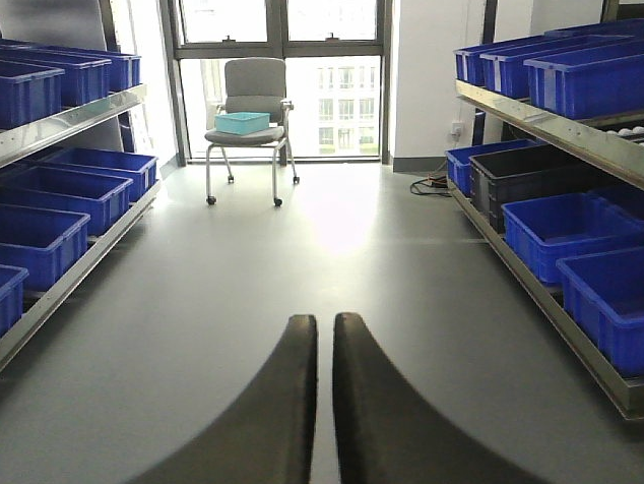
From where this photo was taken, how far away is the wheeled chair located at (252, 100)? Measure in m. 3.42 metres.
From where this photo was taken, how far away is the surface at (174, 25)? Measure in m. 3.89 metres.
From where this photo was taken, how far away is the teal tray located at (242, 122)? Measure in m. 3.11 metres.
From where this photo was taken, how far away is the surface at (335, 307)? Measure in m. 2.01 metres.
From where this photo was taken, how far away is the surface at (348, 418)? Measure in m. 0.08 metres.
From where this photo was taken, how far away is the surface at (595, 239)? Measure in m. 1.56 metres.
